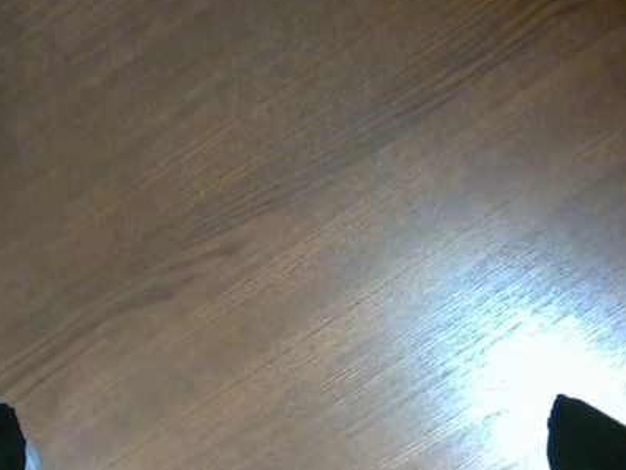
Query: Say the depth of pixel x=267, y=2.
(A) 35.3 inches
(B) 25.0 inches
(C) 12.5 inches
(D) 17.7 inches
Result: C
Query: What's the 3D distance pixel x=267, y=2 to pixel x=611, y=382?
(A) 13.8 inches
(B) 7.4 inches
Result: A
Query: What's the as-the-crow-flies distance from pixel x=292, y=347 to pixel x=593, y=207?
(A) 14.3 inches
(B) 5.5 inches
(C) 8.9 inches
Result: C
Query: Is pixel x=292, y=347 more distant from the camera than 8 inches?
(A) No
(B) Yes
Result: B
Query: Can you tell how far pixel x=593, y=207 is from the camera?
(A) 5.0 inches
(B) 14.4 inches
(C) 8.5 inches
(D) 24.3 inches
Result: B
